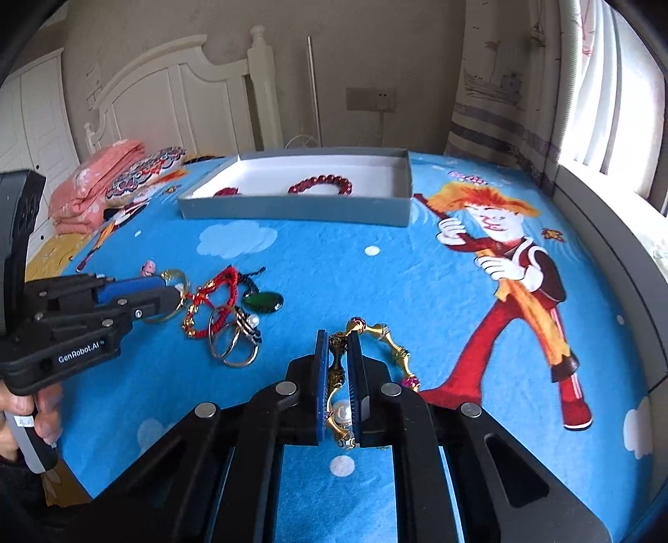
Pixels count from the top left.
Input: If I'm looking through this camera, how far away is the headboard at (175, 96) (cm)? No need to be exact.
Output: 79
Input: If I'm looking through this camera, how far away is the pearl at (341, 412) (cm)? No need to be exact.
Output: 12
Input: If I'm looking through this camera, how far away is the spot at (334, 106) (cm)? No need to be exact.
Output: 80
